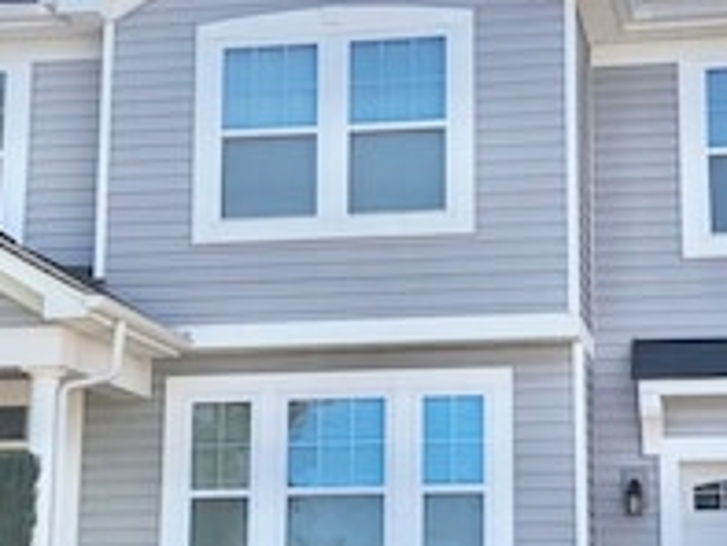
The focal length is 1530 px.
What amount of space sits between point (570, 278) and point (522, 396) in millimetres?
963

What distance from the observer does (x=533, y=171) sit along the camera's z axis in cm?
1169

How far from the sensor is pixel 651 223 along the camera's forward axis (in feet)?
41.8

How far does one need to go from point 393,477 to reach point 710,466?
2.69 meters

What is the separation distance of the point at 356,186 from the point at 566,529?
124 inches

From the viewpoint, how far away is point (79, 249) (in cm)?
1287

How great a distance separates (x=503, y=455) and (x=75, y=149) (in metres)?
4.57

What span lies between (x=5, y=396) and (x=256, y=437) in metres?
2.33

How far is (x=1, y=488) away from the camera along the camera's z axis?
34.9 ft

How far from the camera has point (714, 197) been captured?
1267 centimetres

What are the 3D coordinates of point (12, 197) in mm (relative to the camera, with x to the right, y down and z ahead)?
(-2956, -638, 13102)

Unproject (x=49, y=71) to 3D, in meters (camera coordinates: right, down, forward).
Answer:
(-2.68, -1.72, 13.28)

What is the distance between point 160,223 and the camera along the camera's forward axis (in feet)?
40.6

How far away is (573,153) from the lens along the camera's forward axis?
38.5 feet

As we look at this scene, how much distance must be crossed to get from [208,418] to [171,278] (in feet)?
3.79

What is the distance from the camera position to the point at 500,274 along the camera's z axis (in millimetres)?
11605

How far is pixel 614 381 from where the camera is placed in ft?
41.2

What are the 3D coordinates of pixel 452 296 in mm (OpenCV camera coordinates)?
(682, 184, 11659)
